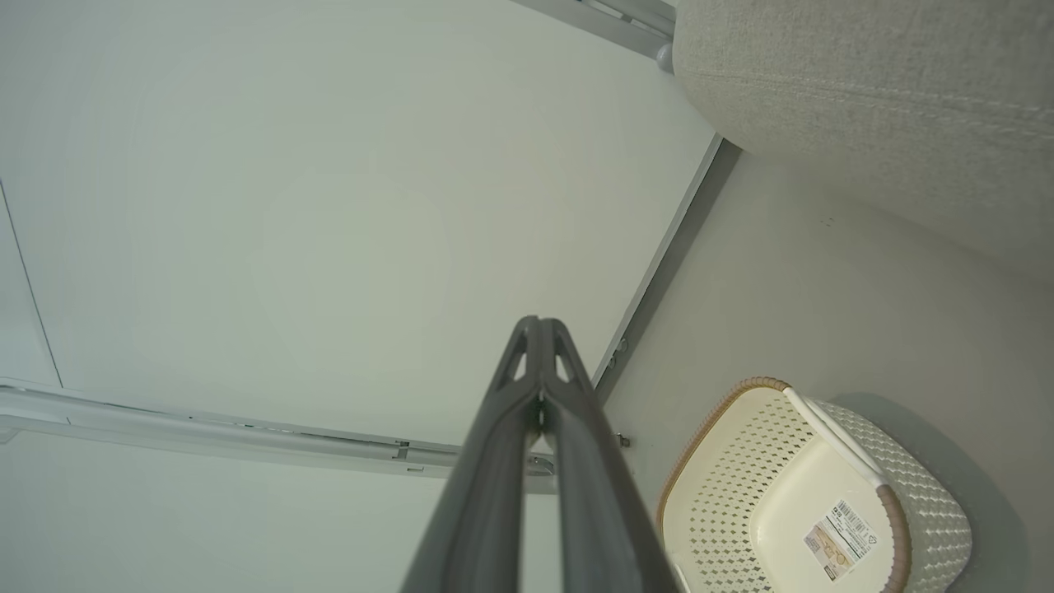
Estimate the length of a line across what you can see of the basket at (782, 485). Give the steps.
Physical span ≈ 27.5 cm
Opposite edges: (664, 485), (940, 485)
Span in pixels = 940 - 664 = 276 px
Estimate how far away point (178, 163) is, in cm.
64.9
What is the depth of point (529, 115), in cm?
66.8
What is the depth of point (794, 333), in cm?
57.1
